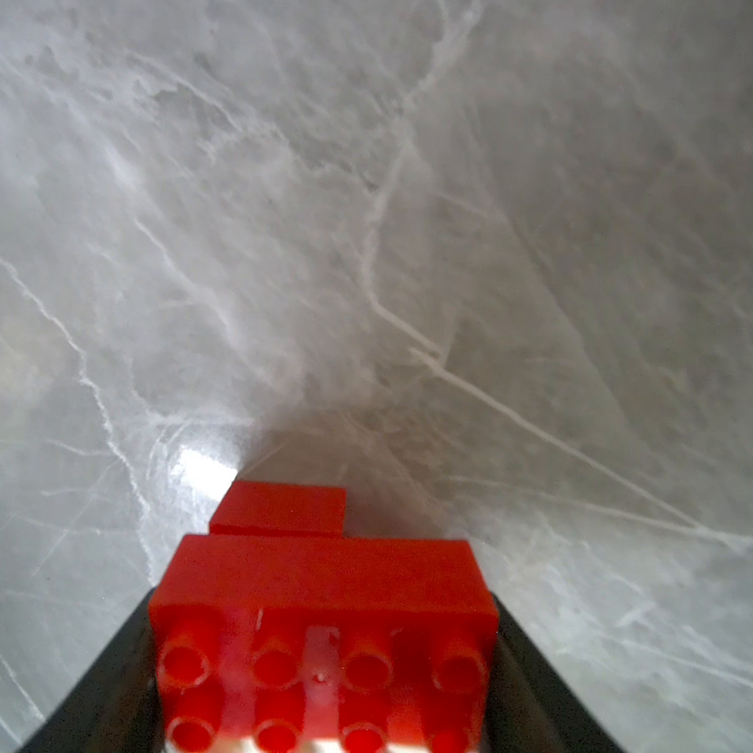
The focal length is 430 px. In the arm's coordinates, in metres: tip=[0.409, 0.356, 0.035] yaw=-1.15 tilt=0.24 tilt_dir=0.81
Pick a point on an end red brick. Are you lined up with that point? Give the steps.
End red brick: pixel (320, 604)
Where the gripper would land: (328, 614)
Offset right in the image ≈ 0.000 m
Offset up in the image ≈ 0.014 m
Image right, in the arm's axes = (cos(yaw), sin(yaw)) = (cos(-1.15), sin(-1.15)) = (0.408, -0.913)
Image up, in the arm's axes = (-sin(yaw), cos(yaw)) = (0.913, 0.408)
Move = offset right × image right + offset up × image up = 0.000 × (0.408, -0.913) + 0.014 × (0.913, 0.408) = (0.013, 0.006) m
Target = tip + move = (0.409, 0.356) + (0.013, 0.006) = (0.422, 0.362) m
Length of the move = √(0.013² + 0.006²) = 0.014 m
Lined up (within 0.02 m)? 0.014 < 0.02, so yes
